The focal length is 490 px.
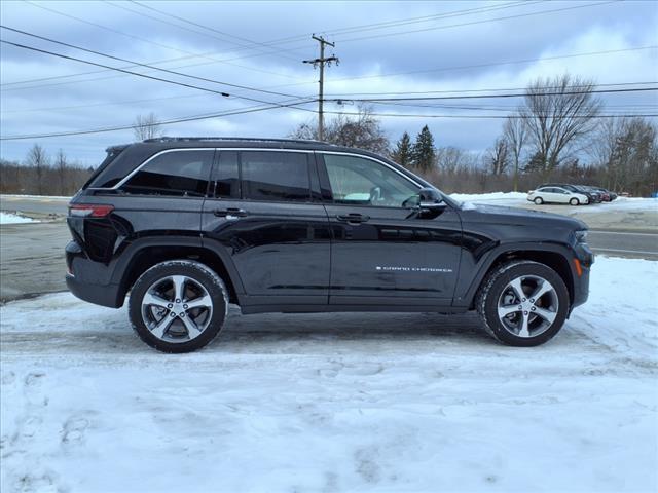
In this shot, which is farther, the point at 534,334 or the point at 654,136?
the point at 654,136

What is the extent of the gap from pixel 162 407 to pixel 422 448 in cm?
160

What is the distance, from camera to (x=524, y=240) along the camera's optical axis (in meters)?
4.34

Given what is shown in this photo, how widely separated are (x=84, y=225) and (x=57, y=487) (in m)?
2.37

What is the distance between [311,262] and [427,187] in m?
1.24

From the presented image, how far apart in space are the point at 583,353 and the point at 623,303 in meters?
2.09

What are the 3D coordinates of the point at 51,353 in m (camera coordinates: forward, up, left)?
(4.25, -0.93, 2.40)

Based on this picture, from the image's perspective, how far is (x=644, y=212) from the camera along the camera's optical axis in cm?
2964

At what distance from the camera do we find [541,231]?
14.3ft

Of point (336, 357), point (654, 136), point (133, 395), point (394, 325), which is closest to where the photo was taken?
point (133, 395)

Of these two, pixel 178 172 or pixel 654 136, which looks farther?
pixel 654 136

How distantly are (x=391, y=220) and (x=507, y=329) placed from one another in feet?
4.66

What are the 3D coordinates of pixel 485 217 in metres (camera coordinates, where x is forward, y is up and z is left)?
(4.35, 0.26, -1.39)

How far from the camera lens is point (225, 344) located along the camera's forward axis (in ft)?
14.6

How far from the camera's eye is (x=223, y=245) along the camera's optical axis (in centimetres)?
418

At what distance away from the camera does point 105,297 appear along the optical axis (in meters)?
4.20

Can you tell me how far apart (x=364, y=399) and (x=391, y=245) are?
146 cm

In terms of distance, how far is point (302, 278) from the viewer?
4.24 meters

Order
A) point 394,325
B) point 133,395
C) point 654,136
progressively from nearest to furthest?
point 133,395 < point 394,325 < point 654,136

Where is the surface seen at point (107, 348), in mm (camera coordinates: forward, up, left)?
(4395, -915, 1981)

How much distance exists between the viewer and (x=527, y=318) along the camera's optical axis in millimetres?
4340

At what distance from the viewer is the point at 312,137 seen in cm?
4172

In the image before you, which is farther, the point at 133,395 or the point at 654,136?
the point at 654,136
